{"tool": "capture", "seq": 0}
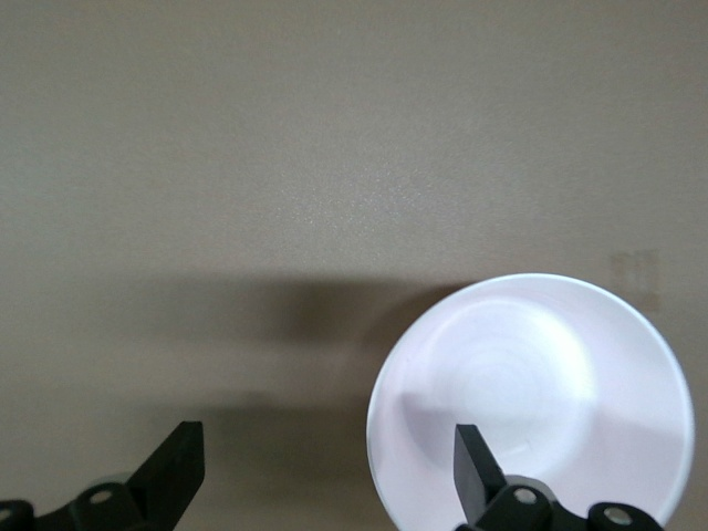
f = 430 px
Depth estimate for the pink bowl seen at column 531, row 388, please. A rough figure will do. 203 millimetres
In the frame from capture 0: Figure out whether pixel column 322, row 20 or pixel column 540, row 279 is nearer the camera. pixel column 540, row 279
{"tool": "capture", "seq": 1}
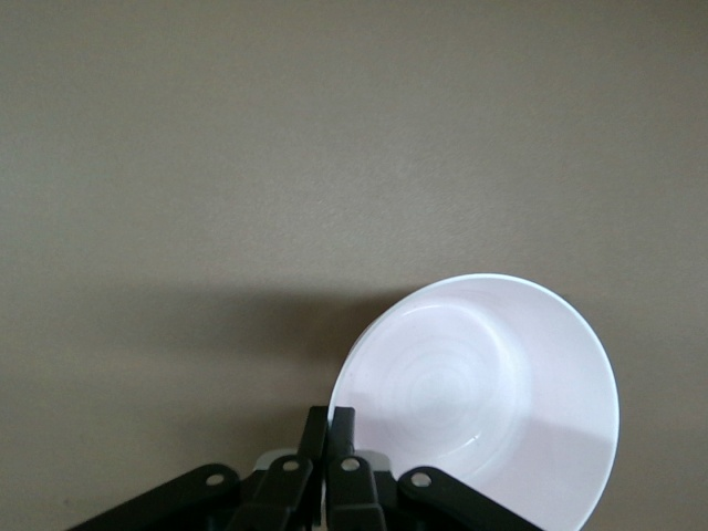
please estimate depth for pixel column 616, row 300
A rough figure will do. 214 millimetres
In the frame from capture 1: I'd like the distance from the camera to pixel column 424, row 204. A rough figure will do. 211 millimetres
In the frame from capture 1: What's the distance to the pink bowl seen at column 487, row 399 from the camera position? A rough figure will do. 203 millimetres
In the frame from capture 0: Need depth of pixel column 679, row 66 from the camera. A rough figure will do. 195 millimetres
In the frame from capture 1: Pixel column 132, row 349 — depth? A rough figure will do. 210 millimetres
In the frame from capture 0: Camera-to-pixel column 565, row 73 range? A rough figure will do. 196 millimetres
